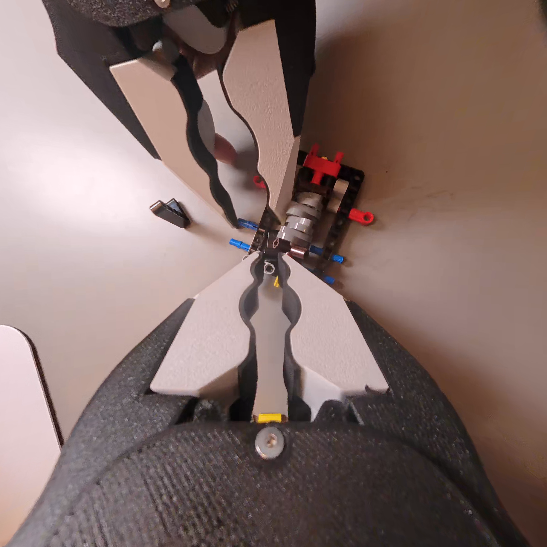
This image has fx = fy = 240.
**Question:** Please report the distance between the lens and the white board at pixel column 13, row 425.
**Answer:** approximately 19.2 cm

